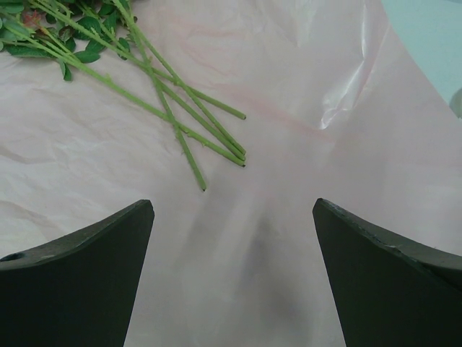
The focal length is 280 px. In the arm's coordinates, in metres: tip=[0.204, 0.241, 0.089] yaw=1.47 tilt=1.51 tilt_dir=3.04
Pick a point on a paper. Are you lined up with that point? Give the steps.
Paper: at (347, 126)
Going straight down, the gripper lands at: (231, 258)
Offset right in the picture ≈ 0.117 m
Offset up in the picture ≈ 0.133 m
Picture right, in the arm's axes = (cos(yaw), sin(yaw)) = (cos(1.47), sin(1.47)) = (0.101, 0.995)
Picture up, in the arm's axes = (-sin(yaw), cos(yaw)) = (-0.995, 0.101)
Move = offset right × picture right + offset up × picture up = 0.117 × (0.101, 0.995) + 0.133 × (-0.995, 0.101) = (-0.121, 0.130) m
Goal = tip + move = (0.204, 0.241) + (-0.121, 0.130) = (0.083, 0.371) m
Length of the move = √((-0.121)² + 0.130²) = 0.178 m
Lined up (within 0.02 m)? 0.178 ≥ 0.02, so no
